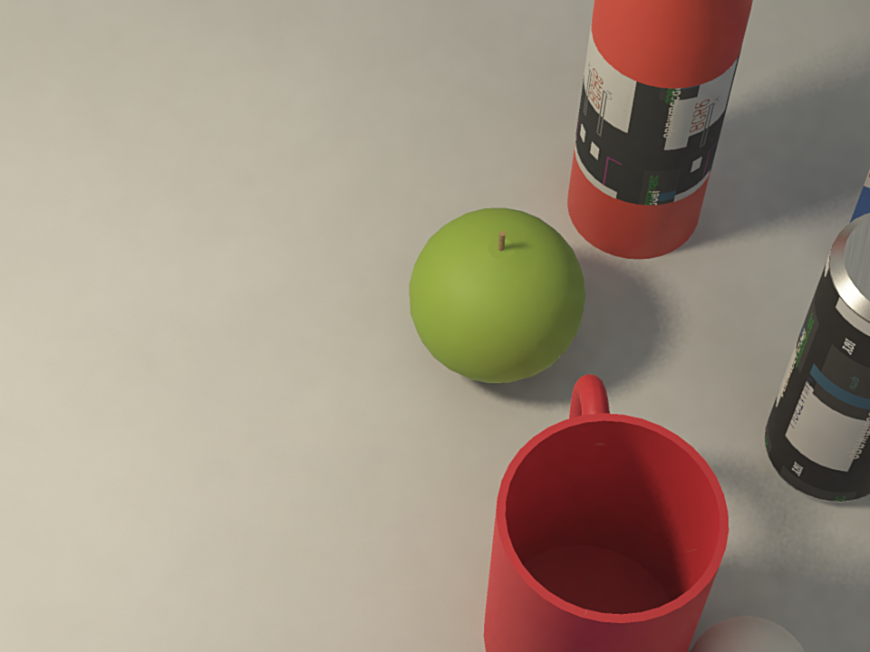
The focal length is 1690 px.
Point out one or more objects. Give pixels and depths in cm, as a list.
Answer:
- mug (603, 536): 65.8 cm

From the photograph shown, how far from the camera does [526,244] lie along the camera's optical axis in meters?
0.67

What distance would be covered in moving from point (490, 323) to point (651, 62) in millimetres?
118

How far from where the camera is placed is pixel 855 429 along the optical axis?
24.83 inches

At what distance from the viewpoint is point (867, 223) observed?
23.38 inches

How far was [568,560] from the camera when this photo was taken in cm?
66.4

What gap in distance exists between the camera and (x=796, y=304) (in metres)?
0.74

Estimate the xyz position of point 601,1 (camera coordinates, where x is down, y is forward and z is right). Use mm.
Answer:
(-124, 643, 63)

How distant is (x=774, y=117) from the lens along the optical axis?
0.79 metres

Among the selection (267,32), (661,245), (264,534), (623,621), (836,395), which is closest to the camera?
(623,621)

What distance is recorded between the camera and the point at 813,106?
0.80 m

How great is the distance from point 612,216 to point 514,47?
129mm

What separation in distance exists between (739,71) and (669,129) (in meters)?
0.15

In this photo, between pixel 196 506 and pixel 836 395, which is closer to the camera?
pixel 836 395

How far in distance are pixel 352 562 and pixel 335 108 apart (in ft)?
0.77

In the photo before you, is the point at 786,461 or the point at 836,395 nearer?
the point at 836,395

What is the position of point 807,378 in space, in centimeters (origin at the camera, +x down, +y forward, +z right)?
(2.0, 63.0, 13.9)

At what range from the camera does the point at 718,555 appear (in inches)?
21.91
